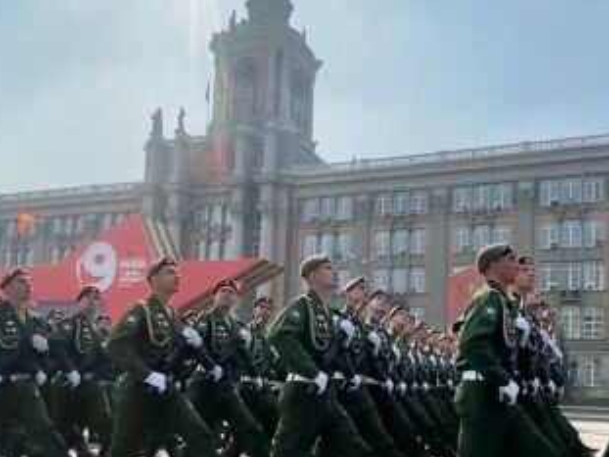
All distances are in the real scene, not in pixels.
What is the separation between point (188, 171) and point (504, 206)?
105 ft

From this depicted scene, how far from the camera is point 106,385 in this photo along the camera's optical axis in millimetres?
10782

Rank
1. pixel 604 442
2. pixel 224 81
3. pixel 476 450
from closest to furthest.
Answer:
1. pixel 476 450
2. pixel 604 442
3. pixel 224 81

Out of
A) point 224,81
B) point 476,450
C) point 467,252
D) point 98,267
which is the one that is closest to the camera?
point 476,450

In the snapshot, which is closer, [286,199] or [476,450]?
[476,450]

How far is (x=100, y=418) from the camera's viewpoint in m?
9.53

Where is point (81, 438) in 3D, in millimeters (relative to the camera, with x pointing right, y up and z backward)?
(-3141, -2969, -9975)

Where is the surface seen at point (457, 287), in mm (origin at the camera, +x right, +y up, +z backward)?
(6650, -2568, -30333)

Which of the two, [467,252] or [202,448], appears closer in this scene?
[202,448]

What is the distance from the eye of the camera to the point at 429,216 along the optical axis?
60.1 meters

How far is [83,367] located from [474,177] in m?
52.9

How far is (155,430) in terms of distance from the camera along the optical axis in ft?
20.8

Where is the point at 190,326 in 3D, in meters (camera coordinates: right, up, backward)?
(-1.13, -0.99, -7.14)

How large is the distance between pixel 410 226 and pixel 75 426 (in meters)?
52.6

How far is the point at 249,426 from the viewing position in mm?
7045

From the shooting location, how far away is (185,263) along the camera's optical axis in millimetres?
29129

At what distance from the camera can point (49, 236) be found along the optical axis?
79413 millimetres

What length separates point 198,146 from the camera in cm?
7420

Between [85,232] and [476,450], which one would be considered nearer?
[476,450]

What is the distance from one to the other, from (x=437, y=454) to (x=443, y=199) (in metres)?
52.3

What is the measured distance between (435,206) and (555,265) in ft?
36.8

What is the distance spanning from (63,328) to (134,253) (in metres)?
19.8

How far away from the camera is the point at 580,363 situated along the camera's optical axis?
51029mm
